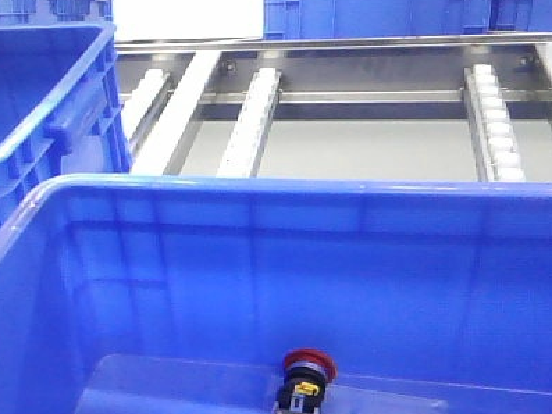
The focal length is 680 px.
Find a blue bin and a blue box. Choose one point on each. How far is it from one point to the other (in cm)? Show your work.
Blue bin: at (149, 302), depth ≈ 50.9 cm
Blue box: at (303, 7), depth ≈ 135.1 cm
Offset in the image plane ≈ 63.1 cm
Depth offset = 135.1 - 50.9 = 84.2 cm
Straight-line distance = sqrt(offset in the image plane^2 + depth offset^2) = sqrt(63.1^2 + 84.2^2) = 105.2 cm
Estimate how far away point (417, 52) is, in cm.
99.8
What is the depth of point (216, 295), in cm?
49.0
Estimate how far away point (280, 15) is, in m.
1.370
